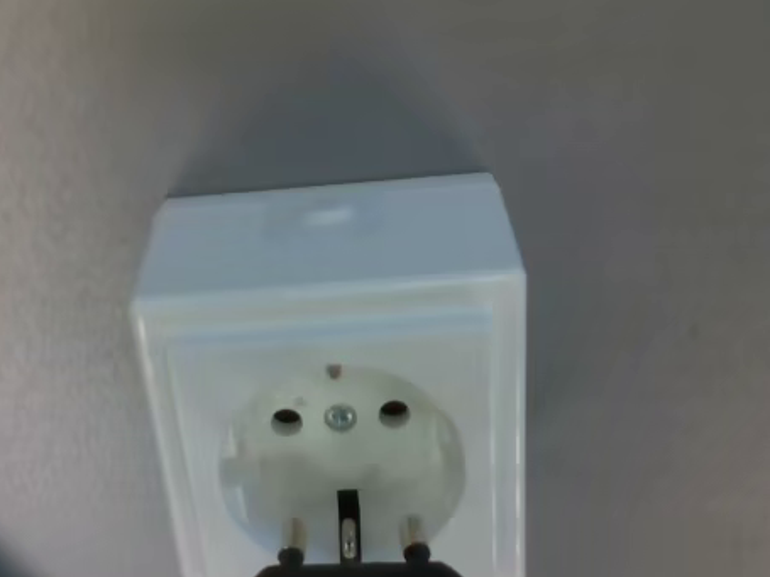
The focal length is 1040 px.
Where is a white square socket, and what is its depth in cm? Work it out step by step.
Location: (332, 332)
Opposite edges: (150, 402), (523, 377)
Apparent size = sqrt((523 - 150)^2 + (402 - 377)^2) = 374 px
Actual size ≈ 5.9 cm
Distance from the camera = focal length * actual size / apparent size = 1040 * 5.9 / 374 = 16.4 cm
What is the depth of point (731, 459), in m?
0.224
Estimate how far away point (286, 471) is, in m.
0.184
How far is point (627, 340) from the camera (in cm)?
21.0
